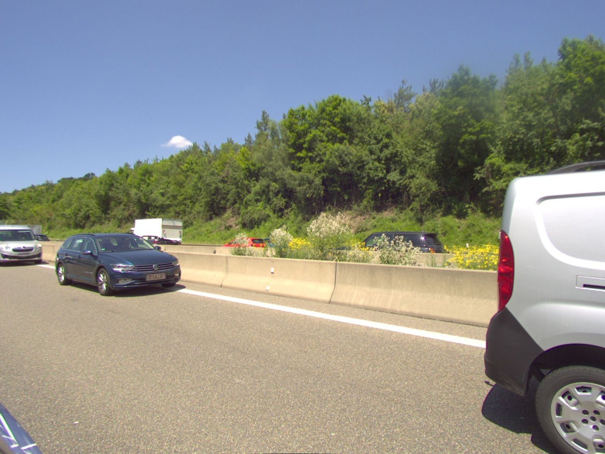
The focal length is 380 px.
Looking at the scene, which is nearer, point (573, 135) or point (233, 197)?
point (573, 135)

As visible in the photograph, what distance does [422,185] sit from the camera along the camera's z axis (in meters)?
37.4

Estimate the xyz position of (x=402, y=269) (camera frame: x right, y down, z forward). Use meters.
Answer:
(1.79, 0.74, 6.74)

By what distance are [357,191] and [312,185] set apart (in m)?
5.67

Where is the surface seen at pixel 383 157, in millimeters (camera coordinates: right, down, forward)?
(8381, -7029, 39268)

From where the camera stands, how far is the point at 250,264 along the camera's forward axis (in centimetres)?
928

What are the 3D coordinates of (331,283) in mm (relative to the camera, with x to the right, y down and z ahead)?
(586, 1120, 7636)

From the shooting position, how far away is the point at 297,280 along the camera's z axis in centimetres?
824

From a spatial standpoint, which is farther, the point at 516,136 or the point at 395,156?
the point at 395,156

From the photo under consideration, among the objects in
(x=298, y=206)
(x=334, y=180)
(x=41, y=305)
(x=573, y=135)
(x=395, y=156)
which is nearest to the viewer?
(x=41, y=305)

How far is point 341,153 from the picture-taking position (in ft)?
139

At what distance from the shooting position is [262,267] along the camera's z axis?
9006 mm

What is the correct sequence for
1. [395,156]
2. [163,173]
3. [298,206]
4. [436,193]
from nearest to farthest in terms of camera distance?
[436,193] → [395,156] → [298,206] → [163,173]

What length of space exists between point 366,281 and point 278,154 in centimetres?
4437

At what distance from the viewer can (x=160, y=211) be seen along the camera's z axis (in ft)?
217

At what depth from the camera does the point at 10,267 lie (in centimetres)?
1621

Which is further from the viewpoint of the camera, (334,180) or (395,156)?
(334,180)

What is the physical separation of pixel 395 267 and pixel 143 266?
5915 millimetres

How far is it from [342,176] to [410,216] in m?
10.5

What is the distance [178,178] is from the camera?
6784 centimetres

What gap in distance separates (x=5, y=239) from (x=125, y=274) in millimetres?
14852

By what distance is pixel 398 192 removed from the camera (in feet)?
132

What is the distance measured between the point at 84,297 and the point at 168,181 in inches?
2569
